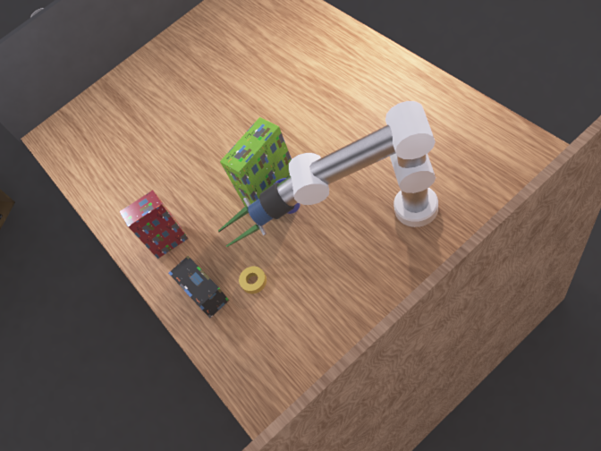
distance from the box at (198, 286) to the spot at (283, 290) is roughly 0.7 feet
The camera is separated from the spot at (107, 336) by 8.0 feet.
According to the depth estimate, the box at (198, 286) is 4.7 feet from the camera.
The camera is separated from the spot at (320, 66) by 6.0 feet.
